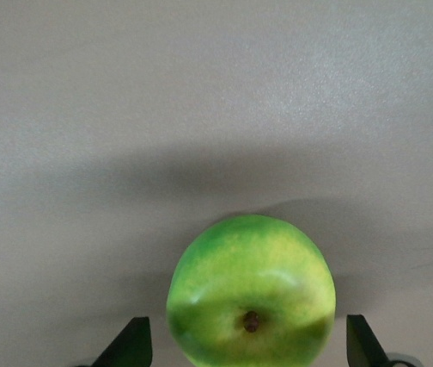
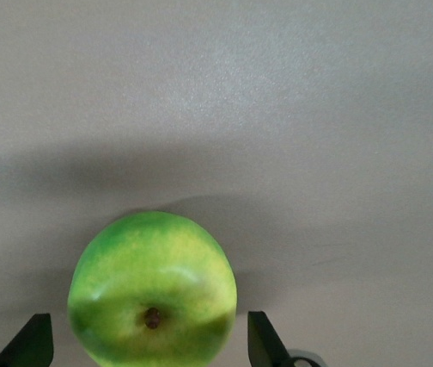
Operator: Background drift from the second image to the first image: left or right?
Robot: right
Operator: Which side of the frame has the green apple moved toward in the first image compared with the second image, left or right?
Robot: right
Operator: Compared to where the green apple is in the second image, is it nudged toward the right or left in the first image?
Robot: right
